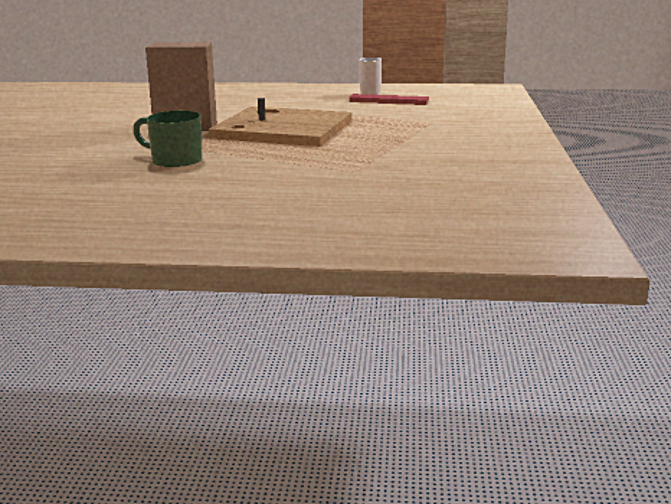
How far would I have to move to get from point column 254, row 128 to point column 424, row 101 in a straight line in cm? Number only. 37.7
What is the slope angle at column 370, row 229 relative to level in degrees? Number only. 0
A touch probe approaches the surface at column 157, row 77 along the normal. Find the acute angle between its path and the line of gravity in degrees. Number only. 90
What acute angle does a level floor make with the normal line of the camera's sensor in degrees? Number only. 23
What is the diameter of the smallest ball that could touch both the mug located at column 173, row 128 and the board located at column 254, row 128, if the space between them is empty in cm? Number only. 8.4
